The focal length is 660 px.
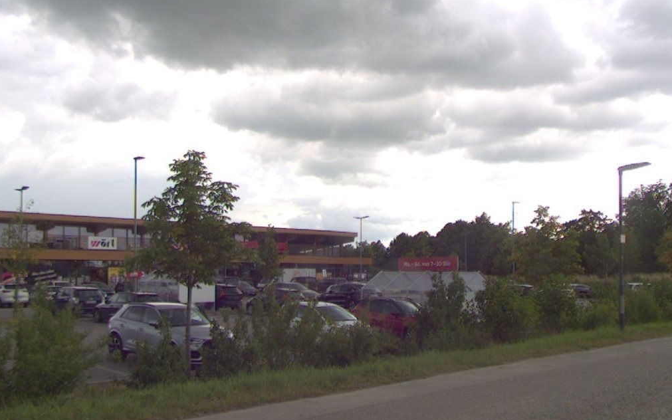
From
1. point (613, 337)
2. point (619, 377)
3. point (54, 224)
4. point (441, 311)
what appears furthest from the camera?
point (54, 224)

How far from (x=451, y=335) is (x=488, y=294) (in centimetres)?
365

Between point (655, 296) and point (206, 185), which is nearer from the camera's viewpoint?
point (206, 185)

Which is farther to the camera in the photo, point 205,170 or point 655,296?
point 655,296

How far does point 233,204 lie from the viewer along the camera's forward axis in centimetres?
1388

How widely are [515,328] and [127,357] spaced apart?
426 inches

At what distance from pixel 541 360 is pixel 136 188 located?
27.2 meters

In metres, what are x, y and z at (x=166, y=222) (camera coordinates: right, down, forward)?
(-3.35, 0.25, 12.92)

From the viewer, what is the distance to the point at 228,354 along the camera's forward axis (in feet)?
40.3

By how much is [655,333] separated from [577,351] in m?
4.38

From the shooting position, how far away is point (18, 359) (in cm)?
1025

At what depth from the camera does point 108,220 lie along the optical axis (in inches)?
2875

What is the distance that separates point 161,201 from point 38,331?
3486 millimetres

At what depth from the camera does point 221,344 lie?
12320 millimetres

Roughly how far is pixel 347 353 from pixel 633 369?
5.37m

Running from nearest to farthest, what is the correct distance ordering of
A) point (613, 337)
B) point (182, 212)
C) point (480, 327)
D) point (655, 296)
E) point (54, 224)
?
1. point (182, 212)
2. point (613, 337)
3. point (480, 327)
4. point (655, 296)
5. point (54, 224)

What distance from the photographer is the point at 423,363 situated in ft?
35.2

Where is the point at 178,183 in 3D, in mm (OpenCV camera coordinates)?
(-3211, -507, 13351)

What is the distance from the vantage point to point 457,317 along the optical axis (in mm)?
17639

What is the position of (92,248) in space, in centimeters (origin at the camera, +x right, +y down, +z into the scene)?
(-2471, 369, 6555)

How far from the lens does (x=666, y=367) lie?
10.4 m

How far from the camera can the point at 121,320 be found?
17858mm

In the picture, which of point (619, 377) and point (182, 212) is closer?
point (619, 377)
